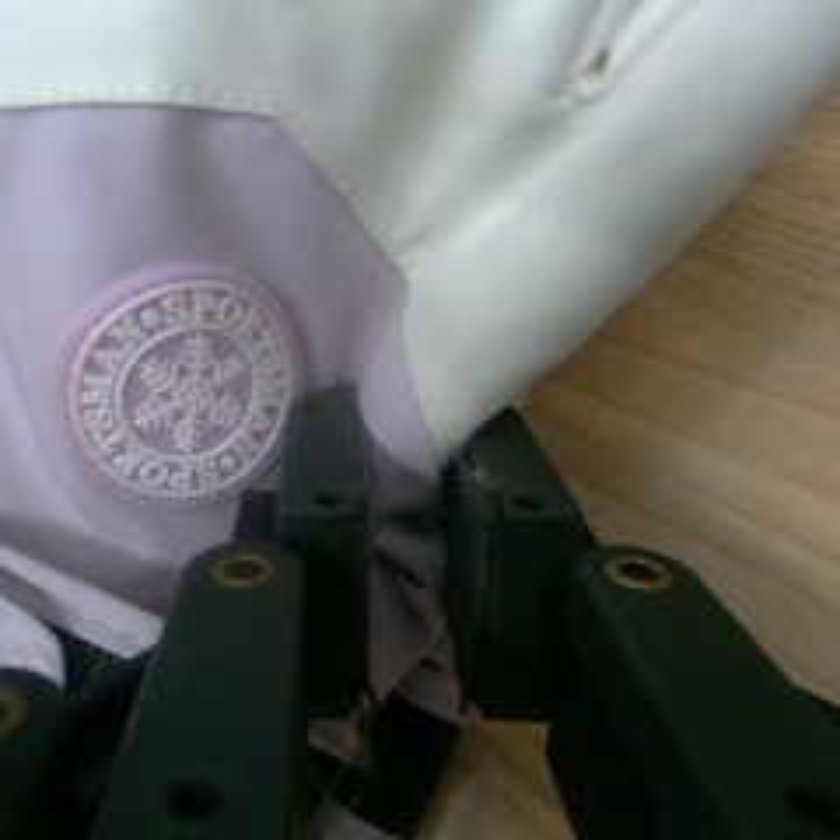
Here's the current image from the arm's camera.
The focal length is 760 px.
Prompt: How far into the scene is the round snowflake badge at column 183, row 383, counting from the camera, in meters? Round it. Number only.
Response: 0.09

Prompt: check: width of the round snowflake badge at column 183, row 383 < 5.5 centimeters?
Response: Yes

